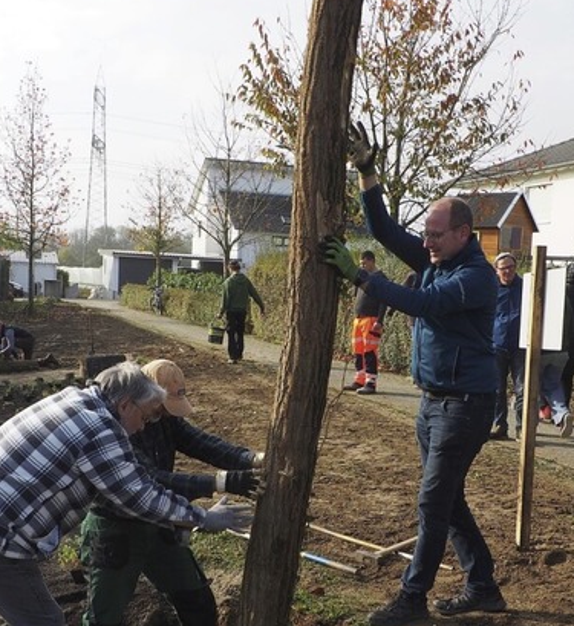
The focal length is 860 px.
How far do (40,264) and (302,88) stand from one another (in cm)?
5534

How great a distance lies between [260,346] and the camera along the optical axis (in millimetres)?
19933

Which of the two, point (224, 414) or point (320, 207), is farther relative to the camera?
point (224, 414)

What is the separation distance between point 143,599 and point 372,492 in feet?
8.53

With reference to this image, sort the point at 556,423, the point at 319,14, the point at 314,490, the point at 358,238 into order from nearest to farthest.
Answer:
the point at 319,14, the point at 314,490, the point at 556,423, the point at 358,238

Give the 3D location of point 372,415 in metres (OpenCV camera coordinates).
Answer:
(1.04, 1.24, 10.53)

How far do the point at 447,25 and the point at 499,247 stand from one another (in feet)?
56.1

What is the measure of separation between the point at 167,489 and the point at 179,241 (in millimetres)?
42619

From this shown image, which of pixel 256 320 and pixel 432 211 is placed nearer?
pixel 432 211

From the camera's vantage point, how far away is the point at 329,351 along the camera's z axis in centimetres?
366

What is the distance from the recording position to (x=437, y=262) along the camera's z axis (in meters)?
4.20

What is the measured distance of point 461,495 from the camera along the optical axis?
436cm

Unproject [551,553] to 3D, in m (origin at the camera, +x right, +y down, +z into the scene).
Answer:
(1.64, 1.49, 5.41)

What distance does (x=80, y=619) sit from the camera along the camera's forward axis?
464 centimetres

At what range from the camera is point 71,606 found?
475 centimetres

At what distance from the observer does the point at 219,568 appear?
5.13 metres

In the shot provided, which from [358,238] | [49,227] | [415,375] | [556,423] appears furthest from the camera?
[49,227]

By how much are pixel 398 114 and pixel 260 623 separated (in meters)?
12.7

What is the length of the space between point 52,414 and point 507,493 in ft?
14.6

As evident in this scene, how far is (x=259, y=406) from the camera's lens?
10.9m

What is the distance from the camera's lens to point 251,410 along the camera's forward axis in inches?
417

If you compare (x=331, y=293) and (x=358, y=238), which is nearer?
(x=331, y=293)

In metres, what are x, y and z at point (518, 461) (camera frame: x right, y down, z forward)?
(2.14, 1.37, 8.04)
